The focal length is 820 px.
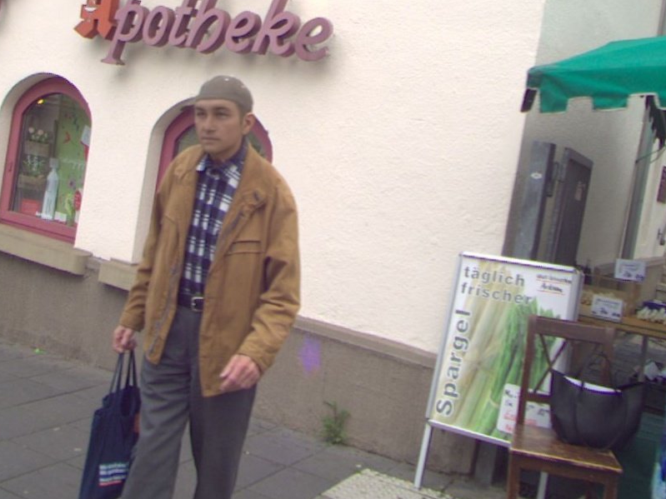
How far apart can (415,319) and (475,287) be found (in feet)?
1.54

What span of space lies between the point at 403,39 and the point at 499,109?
70 cm

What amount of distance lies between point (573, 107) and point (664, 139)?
12.4 feet

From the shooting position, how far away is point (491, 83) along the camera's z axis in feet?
14.6

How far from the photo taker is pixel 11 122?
21.0 feet

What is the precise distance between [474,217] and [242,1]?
205 cm

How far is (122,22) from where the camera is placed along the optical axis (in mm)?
5482

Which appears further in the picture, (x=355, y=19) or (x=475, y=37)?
(x=355, y=19)

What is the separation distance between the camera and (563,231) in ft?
14.9

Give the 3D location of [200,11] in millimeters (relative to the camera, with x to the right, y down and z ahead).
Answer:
(-856, -1482, 5190)

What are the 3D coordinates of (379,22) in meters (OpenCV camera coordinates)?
(0.27, -1.28, 4.76)

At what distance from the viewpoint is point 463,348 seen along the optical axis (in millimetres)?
4330

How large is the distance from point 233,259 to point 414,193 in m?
2.16

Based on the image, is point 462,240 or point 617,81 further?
point 462,240

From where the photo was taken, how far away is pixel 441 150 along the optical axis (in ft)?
15.0

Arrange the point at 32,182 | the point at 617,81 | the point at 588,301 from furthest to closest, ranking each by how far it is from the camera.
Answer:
1. the point at 32,182
2. the point at 588,301
3. the point at 617,81

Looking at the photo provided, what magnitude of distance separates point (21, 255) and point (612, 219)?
4566 millimetres

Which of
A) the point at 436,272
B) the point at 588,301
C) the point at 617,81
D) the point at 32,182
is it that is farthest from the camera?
the point at 32,182

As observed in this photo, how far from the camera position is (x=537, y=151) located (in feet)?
14.2

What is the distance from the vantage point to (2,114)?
20.7 ft

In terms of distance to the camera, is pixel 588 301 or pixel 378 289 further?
pixel 378 289

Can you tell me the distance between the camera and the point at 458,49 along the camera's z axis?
4553mm

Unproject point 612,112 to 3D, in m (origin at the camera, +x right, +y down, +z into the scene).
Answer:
(1.10, -0.53, 3.31)
